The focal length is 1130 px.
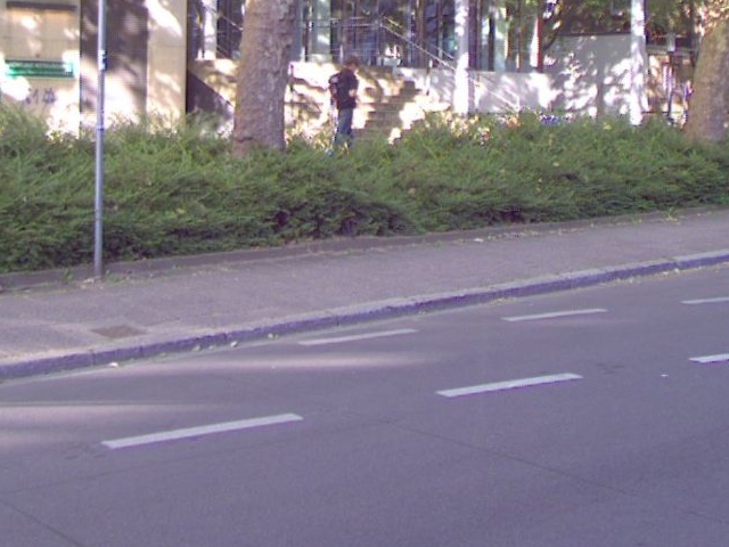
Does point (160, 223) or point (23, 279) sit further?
point (160, 223)

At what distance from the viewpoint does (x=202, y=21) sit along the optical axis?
67.8 feet

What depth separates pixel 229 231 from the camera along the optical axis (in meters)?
10.4

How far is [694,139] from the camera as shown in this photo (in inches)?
679

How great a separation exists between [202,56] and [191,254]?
445 inches

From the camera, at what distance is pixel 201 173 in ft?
34.5

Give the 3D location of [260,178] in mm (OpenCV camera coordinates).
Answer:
(-1007, -870, 10826)

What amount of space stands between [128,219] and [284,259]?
1588 millimetres

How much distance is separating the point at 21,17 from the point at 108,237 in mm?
8957

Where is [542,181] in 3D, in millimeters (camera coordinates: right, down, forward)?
(2184, -1112, 14291)

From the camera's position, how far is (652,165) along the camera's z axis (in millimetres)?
15891

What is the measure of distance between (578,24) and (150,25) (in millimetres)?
34106

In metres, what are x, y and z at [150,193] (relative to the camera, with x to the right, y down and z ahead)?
(-1.94, -0.68, 10.12)

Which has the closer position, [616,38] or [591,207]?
[591,207]

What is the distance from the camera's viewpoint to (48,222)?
9115mm

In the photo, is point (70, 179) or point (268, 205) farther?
point (268, 205)

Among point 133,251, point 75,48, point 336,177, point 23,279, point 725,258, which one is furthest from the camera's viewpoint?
point 75,48

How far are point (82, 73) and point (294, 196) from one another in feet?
27.7

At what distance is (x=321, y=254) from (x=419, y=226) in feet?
5.75

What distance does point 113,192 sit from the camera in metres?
9.67

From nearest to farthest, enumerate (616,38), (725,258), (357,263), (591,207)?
1. (357,263)
2. (725,258)
3. (591,207)
4. (616,38)

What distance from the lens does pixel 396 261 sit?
34.9ft

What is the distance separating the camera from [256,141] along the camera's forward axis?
11.3 metres
